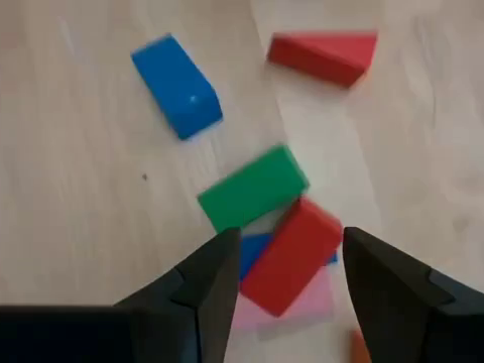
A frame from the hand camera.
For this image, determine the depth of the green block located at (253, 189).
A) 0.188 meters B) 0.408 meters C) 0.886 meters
A
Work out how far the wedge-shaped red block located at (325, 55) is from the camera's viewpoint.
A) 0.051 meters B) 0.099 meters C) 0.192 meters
C
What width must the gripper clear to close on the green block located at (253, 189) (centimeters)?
3.0 centimeters
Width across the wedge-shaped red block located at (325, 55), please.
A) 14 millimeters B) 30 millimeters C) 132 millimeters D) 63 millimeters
B
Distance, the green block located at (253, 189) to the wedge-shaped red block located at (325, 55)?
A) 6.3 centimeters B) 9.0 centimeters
B
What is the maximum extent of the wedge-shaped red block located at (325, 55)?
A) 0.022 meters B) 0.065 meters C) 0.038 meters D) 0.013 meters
B
